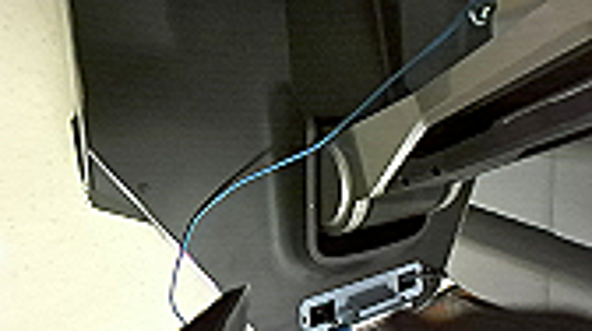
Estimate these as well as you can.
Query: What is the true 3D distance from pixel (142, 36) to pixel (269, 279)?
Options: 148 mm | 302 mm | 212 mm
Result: 302 mm
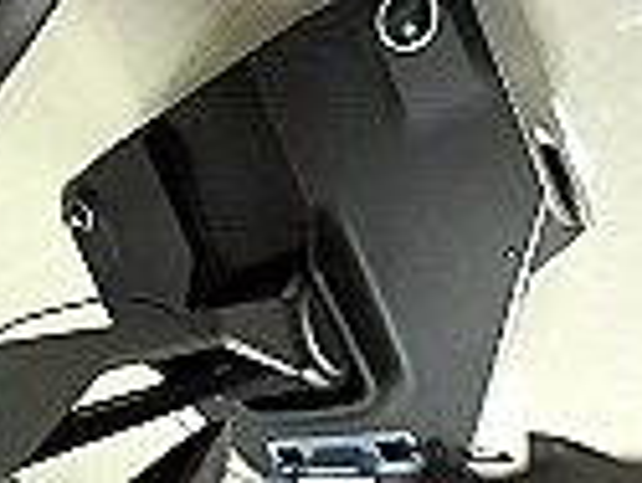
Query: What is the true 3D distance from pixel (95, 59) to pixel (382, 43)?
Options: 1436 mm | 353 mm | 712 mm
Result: 712 mm
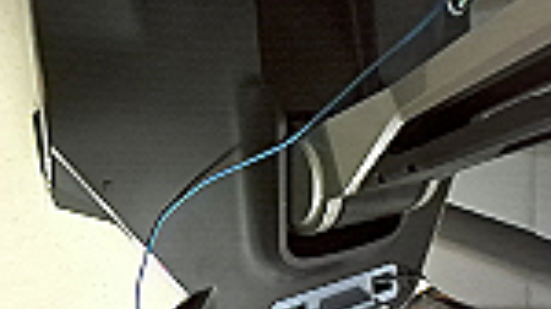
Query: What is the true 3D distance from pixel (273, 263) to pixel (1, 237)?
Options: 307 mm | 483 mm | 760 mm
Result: 483 mm
